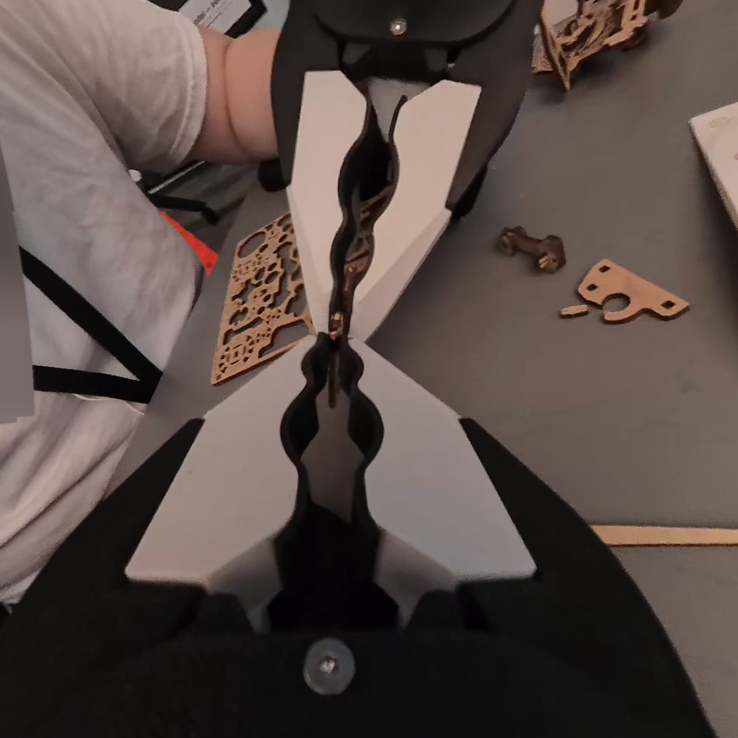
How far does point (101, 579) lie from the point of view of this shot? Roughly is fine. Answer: 6 cm
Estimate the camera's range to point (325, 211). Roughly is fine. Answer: 15 cm
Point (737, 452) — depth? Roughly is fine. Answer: 13 cm
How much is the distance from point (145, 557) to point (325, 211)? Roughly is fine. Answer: 13 cm
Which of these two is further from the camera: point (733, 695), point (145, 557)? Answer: point (733, 695)
